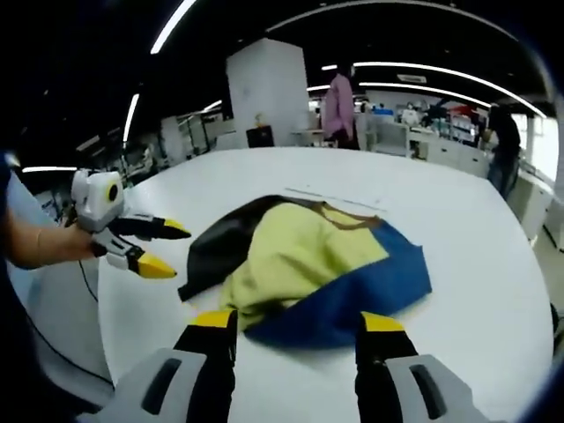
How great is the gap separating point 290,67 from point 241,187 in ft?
10.042

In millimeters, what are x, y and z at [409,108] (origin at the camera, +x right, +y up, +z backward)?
(3465, 3529, -3928)

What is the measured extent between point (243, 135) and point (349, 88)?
2.068 metres

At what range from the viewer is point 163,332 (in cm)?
17.0

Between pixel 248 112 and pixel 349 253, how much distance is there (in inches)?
122.17

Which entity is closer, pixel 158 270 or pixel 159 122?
pixel 158 270

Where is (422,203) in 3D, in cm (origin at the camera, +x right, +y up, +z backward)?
(31.4, 5.9, -37.3)

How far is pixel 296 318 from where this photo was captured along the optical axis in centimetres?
15.8

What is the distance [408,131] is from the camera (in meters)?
1.535

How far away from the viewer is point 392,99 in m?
4.091

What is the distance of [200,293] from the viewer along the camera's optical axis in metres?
0.226

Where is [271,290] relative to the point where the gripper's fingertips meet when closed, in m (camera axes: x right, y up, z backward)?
(-0.032, -0.007, -0.049)

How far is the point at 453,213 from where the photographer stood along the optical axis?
0.318 meters

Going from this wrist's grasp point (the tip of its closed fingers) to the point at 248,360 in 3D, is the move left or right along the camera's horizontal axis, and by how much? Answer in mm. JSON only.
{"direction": "left", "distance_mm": 55}

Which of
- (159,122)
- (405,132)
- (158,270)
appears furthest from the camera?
(159,122)

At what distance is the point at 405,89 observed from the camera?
11.940ft

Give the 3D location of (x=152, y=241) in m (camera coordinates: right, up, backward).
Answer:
(-0.341, -0.035, -0.363)

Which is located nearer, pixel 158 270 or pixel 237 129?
pixel 158 270

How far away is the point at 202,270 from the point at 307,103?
346.3cm

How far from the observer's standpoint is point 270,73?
210.1 cm

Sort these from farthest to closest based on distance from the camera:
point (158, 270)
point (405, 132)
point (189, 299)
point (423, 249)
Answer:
point (405, 132)
point (423, 249)
point (189, 299)
point (158, 270)

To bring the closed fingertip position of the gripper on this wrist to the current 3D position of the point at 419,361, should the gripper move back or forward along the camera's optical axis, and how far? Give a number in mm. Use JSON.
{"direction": "back", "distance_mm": 81}

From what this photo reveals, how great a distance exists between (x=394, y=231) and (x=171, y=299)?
37.5 centimetres

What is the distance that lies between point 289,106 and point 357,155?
2.418m

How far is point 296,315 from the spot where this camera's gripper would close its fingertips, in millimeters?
41

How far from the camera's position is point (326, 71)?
145.16 inches

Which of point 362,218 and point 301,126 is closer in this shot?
point 362,218
